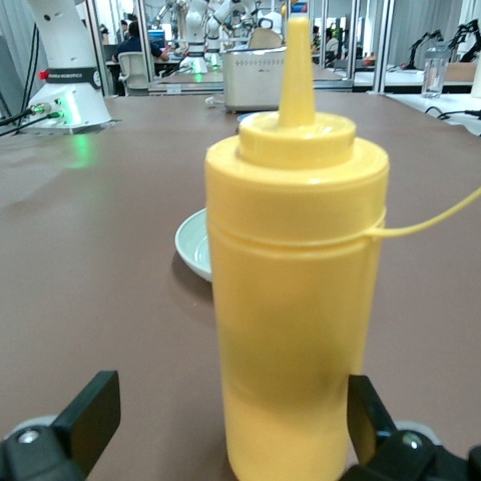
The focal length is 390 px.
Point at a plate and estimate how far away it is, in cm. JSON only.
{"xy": [192, 246], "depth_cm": 39.7}
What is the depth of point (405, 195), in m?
0.549
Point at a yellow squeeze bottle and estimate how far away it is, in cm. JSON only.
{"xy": [297, 185], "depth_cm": 10.6}
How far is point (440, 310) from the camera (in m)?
0.317
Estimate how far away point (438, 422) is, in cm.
22.2
